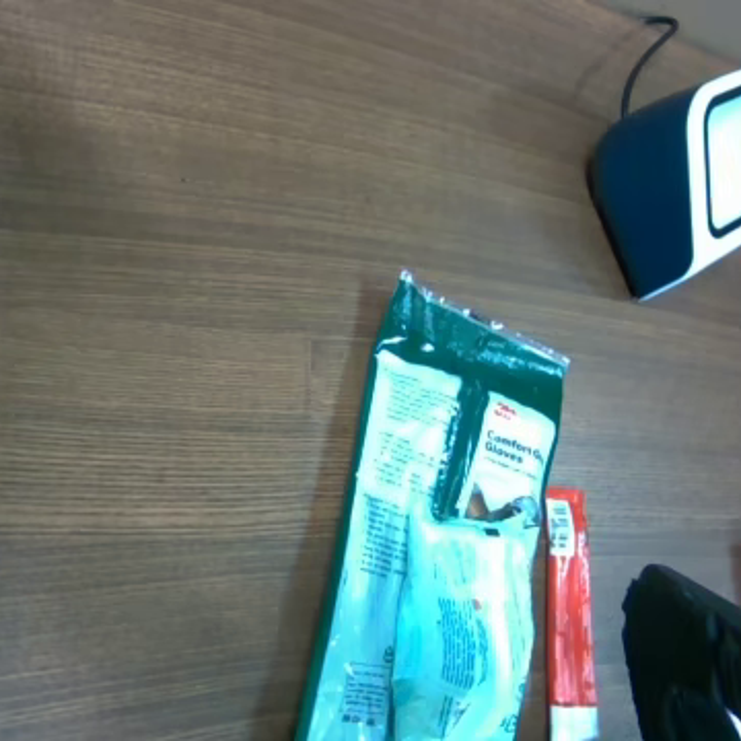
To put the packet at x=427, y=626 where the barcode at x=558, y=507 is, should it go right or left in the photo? Right
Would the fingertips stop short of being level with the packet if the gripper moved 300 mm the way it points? No
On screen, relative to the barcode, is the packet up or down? Down
